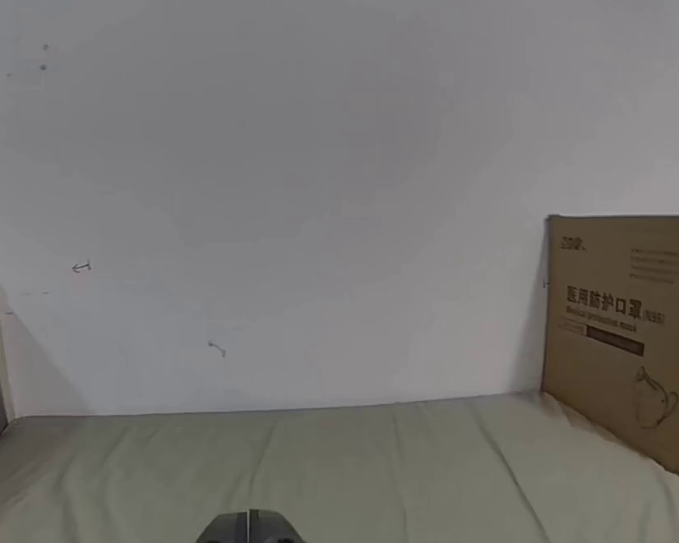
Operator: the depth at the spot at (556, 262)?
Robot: 1.254 m
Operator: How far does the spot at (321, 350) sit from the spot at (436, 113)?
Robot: 0.684 m
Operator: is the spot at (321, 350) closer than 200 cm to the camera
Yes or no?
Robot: Yes
